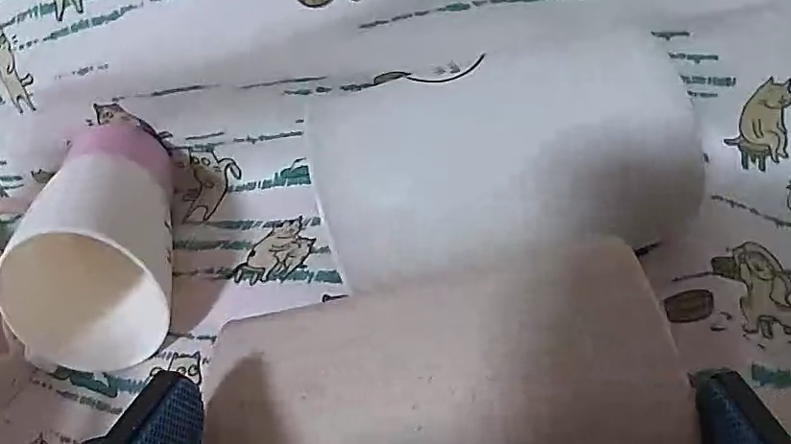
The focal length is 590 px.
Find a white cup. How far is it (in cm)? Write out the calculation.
Pixel: (569, 140)
Endpoints: (317, 196), (696, 126)
Size in the image = √((696 − 317)² + (196 − 126)²) = 385 px
True size ≈ 10.9 cm
Distance from the camera = focal length × true size / size in the image = 590 × 10.9 / 385 = 16.7 cm
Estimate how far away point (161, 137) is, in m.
0.28
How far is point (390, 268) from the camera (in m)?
0.16
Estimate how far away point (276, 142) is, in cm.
27.5
